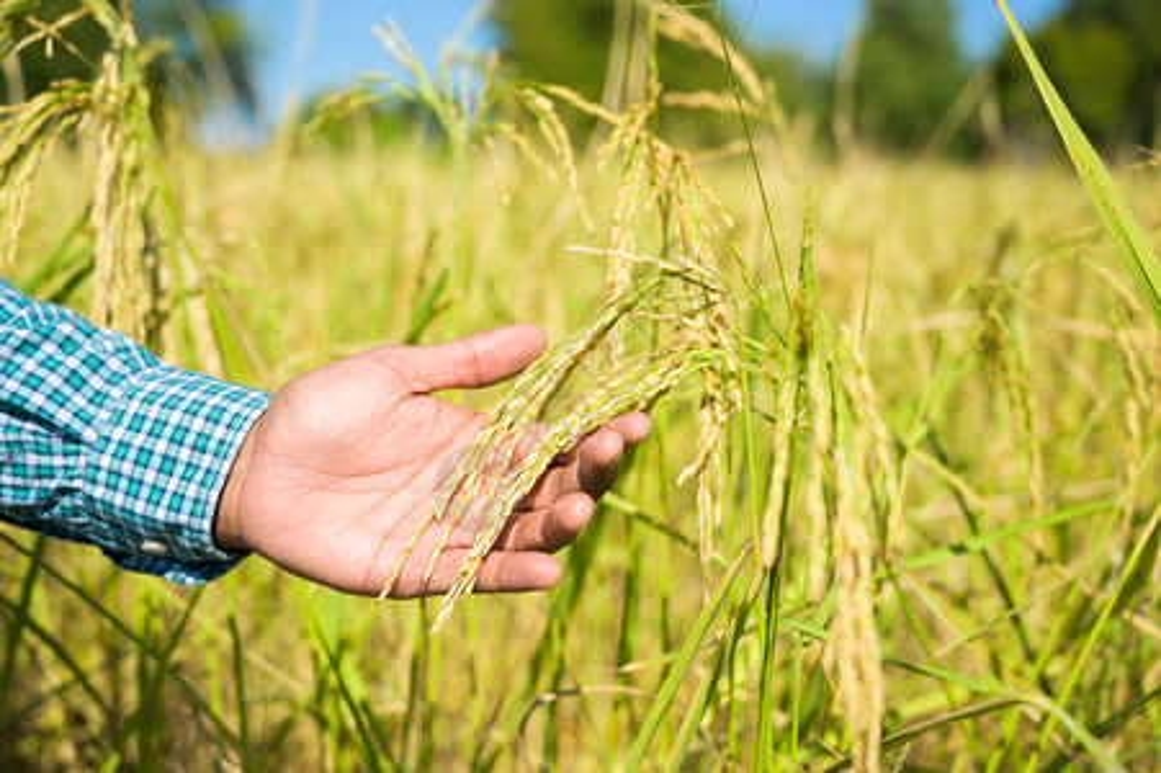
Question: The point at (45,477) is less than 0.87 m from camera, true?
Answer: yes

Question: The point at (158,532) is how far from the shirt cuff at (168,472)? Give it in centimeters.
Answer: They're about 2.7 cm apart.

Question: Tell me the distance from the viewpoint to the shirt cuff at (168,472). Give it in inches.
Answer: The camera is 23.1 in from the shirt cuff at (168,472).

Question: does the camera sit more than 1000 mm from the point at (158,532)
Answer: no

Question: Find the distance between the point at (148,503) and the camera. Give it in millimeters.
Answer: Approximately 588 mm.

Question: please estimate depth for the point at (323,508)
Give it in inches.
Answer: 22.2 in or so.

